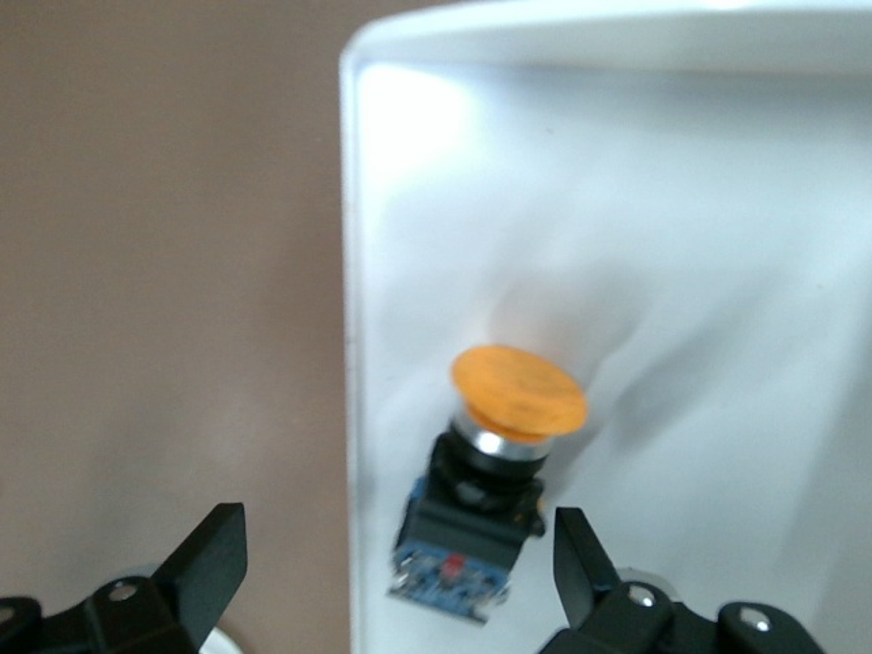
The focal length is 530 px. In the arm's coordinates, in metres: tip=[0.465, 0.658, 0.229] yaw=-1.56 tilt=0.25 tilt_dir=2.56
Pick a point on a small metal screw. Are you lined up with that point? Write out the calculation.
Small metal screw: at (755, 619)
Going straight down, the gripper lands at: (404, 521)
Error right in the image ≈ 0.076 m
Error up in the image ≈ 0.027 m (as if seen from straight overhead; perspective puts the point's pixel below the landing spot)
Image right, in the arm's axes = (cos(yaw), sin(yaw)) = (cos(-1.56), sin(-1.56)) = (0.011, -1.000)
Image up, in the arm's axes = (-sin(yaw), cos(yaw)) = (1.000, 0.011)
Move = error right · image right + error up · image up = 0.076 · (0.011, -1.000) + 0.027 · (1.000, 0.011) = (0.028, -0.076) m
New position = tip + move = (0.465, 0.658) + (0.028, -0.076) = (0.493, 0.582) m
Distance to move = √(0.028² + (-0.076)²) = 0.081 m
Lined up (within 0.02 m)? 0.081 ≥ 0.02, so no
